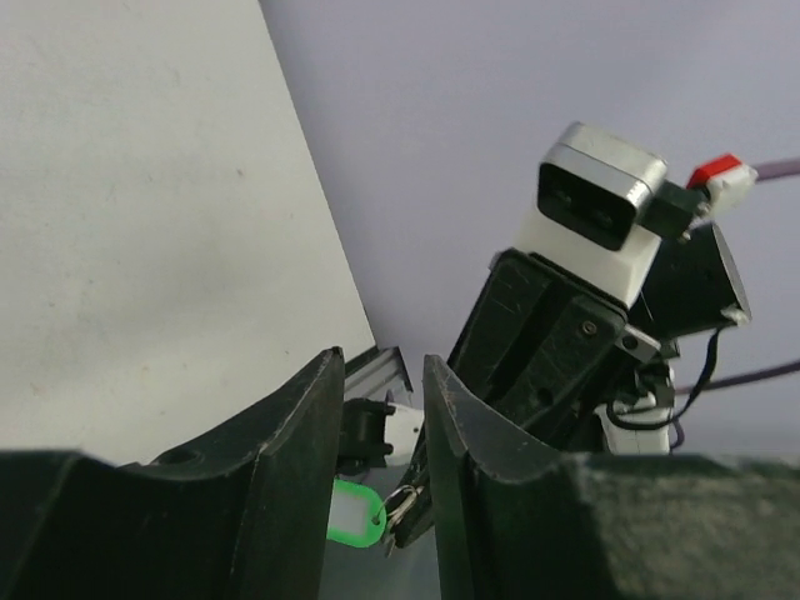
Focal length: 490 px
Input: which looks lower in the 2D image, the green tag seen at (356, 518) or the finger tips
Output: The green tag seen at (356, 518).
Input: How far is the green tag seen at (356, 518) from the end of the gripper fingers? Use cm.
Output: 7.5 centimeters.
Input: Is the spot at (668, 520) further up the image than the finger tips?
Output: No.
